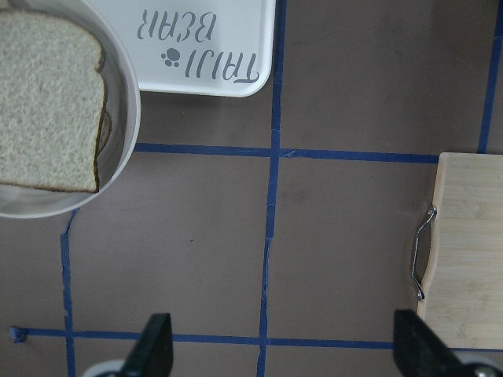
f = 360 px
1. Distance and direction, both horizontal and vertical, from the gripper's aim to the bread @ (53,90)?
Jog 156 mm left and 119 mm up.
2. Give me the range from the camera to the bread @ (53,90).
261 mm from the camera.
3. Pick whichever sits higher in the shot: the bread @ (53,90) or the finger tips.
In the shot, the bread @ (53,90) appears higher than the finger tips.
